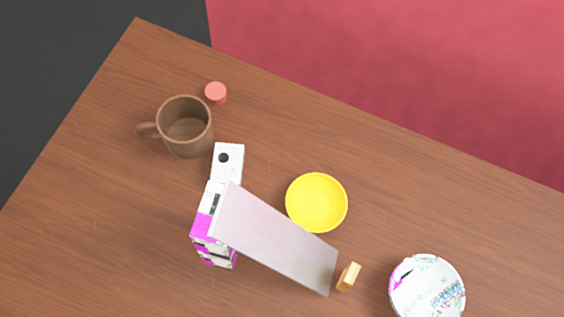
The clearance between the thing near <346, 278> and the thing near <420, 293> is 4.7cm.
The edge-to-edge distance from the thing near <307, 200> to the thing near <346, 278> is 5.7cm.
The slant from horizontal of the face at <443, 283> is 46°.
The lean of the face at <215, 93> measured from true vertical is 90°.
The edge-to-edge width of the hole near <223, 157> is 1.8cm.
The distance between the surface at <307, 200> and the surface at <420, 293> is 20.5cm.
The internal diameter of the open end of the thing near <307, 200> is 8.5cm.
